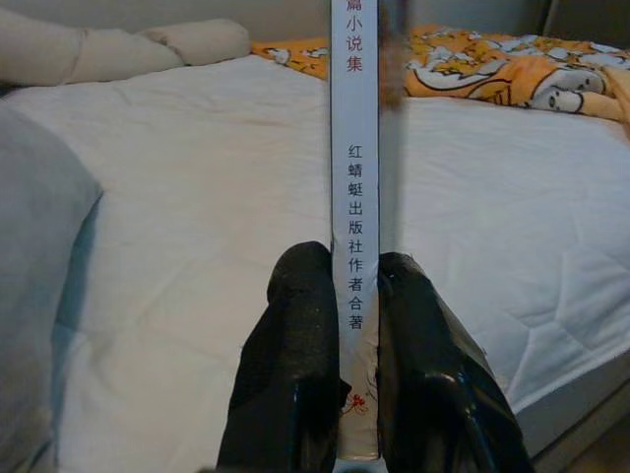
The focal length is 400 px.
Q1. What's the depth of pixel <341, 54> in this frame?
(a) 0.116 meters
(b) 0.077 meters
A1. b

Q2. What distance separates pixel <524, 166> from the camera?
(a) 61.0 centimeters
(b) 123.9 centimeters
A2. a

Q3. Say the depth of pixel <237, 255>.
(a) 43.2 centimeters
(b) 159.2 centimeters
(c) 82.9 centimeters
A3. a

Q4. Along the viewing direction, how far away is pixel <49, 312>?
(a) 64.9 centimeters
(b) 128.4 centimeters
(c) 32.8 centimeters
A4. c

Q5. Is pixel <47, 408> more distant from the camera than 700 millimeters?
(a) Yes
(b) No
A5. b

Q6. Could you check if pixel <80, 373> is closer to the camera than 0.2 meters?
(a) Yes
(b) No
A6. b

